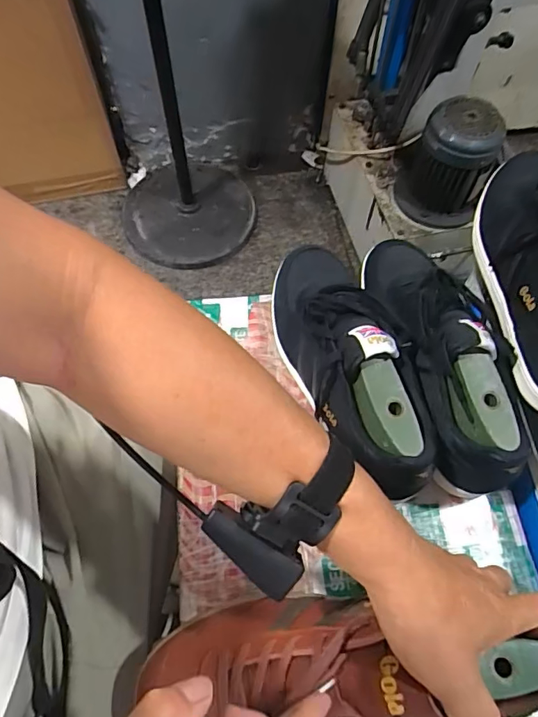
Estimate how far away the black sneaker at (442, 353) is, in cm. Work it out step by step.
Opposite edges: (397, 240), (494, 492)
Physical size across the view: about 25.3 cm
Size in pixels = sqrt((494 - 397)^2 + (492 - 240)^2) = 270 px
Focal length: about 490 px
Depth = focal length * physical size / size in pixels = 490 * 25.3 / 270 = 45.9 cm
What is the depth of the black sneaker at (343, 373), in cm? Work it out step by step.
Opposite edges: (286, 256), (423, 488)
Physical size across the view: about 25.1 cm
Size in pixels = sqrt((423 - 286)^2 + (488 - 256)^2) = 269 px
Depth = focal length * physical size / size in pixels = 490 * 25.1 / 269 = 45.7 cm
